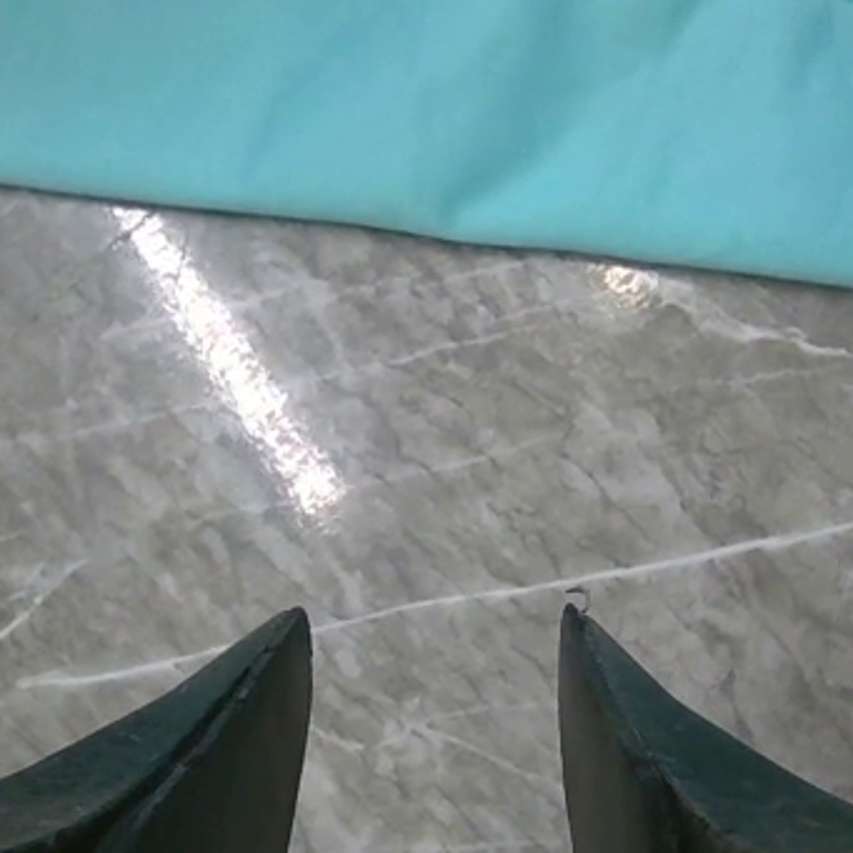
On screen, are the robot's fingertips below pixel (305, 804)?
No.
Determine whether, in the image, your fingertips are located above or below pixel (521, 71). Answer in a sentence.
The fingertips appear below pixel (521, 71) in the image.
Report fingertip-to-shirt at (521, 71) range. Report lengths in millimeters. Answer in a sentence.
Distance is 191 millimeters.
